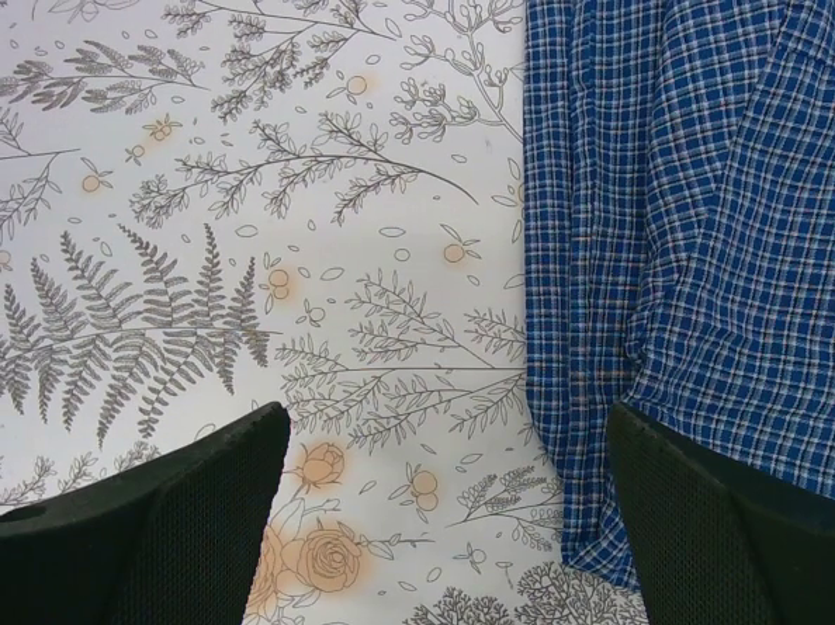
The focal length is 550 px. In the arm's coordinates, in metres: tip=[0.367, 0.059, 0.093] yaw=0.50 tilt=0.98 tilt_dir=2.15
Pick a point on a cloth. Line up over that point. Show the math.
Cloth: pixel (728, 309)
Where the gripper would land: (471, 410)
Offset right in the picture ≈ 0.093 m
Offset up in the picture ≈ 0.036 m
Picture right, in the arm's axes = (cos(yaw), sin(yaw)) = (cos(0.50), sin(0.50)) = (0.878, 0.479)
Picture up, in the arm's axes = (-sin(yaw), cos(yaw)) = (-0.479, 0.878)
Move = offset right × picture right + offset up × picture up = 0.093 × (0.878, 0.479) + 0.036 × (-0.479, 0.878) = (0.064, 0.076) m
Goal = tip + move = (0.367, 0.059) + (0.064, 0.076) = (0.431, 0.135) m
Length of the move = √(0.064² + 0.076²) = 0.099 m
Already lined up (within 0.02 m)? 0.099 ≥ 0.02, so no
